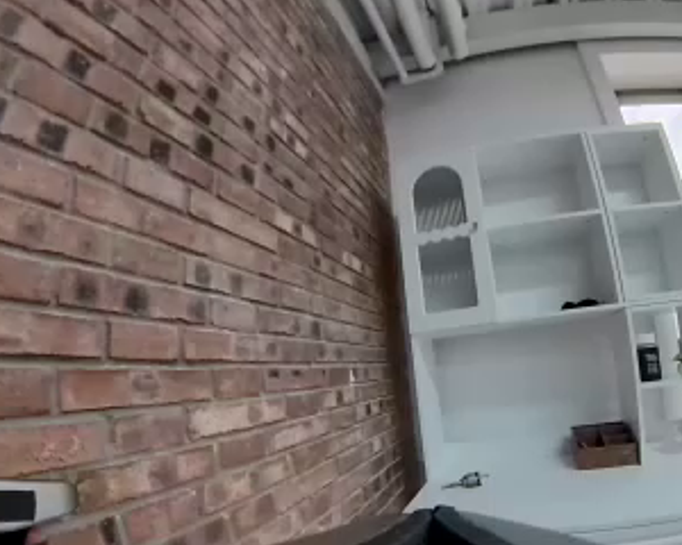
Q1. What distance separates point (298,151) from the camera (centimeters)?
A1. 91.8 centimeters from the camera.

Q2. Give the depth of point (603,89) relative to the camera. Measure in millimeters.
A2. It's 1275 millimeters away.

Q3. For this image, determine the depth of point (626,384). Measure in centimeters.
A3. About 80.0 centimeters.

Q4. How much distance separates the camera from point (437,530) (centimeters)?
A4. Around 8.1 centimeters.

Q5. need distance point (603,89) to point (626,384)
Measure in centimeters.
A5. About 139.8 centimeters.

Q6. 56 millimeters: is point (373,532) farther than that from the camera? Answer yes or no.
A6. Yes

